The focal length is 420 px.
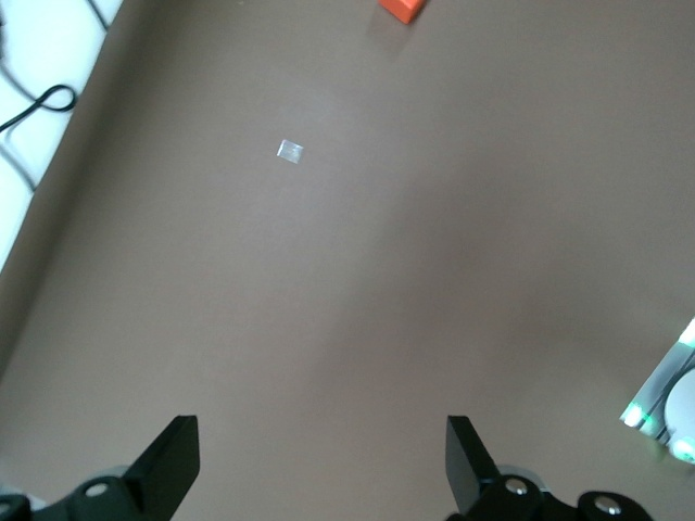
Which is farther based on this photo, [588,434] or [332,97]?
[588,434]

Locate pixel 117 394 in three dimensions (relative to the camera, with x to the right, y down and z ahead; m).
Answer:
(-0.357, 0.198, 0.640)

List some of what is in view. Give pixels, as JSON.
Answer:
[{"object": "small orange cube", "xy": [402, 9]}]

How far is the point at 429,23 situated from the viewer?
0.552 metres

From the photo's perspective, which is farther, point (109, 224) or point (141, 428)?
point (141, 428)

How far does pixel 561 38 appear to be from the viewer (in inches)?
21.90

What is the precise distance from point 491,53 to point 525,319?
1.234 ft

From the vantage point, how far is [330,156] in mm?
581

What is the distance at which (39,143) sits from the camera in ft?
1.709

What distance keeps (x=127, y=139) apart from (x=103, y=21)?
144mm

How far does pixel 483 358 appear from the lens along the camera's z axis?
632mm

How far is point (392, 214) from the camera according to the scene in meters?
0.595

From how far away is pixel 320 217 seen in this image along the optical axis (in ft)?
1.954

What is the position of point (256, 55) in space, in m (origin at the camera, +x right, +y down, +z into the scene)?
(-0.126, -0.280, 0.558)

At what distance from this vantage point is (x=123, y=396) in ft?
2.101

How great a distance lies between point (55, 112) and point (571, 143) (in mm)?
678

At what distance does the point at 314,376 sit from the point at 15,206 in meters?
0.453

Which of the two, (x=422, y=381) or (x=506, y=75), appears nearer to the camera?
(x=506, y=75)
